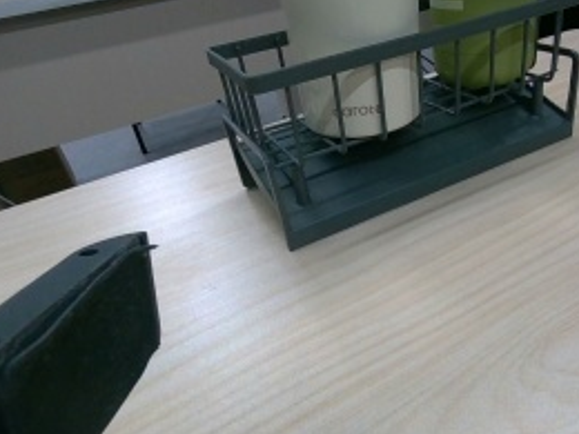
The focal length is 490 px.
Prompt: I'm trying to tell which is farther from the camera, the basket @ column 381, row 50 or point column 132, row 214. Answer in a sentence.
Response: Between the basket @ column 381, row 50 and point column 132, row 214, the more distant from the lens is point column 132, row 214.

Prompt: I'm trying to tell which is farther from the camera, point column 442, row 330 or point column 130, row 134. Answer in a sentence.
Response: Between point column 442, row 330 and point column 130, row 134, the more distant from the lens is point column 130, row 134.

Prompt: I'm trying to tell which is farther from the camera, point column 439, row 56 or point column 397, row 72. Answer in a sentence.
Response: Between point column 439, row 56 and point column 397, row 72, the more distant from the lens is point column 439, row 56.

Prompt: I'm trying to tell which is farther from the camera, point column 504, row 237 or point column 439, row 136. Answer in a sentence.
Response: Between point column 504, row 237 and point column 439, row 136, the more distant from the lens is point column 439, row 136.

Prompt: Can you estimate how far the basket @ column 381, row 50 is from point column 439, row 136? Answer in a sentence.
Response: The segment joining point column 439, row 136 and the basket @ column 381, row 50 has a length of 10.1 cm.

